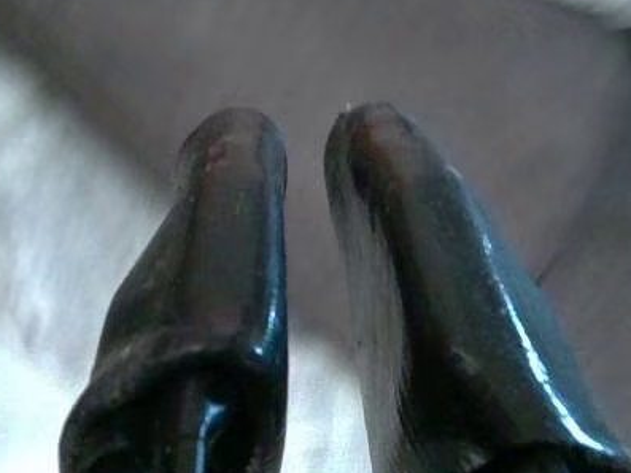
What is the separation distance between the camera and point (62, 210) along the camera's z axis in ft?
2.849

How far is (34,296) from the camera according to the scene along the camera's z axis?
0.809 m

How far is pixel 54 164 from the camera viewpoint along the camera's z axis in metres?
0.847

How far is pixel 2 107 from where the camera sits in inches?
33.92

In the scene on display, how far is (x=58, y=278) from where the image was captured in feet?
2.731

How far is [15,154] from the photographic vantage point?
86.9cm

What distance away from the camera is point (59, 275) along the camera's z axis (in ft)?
2.739
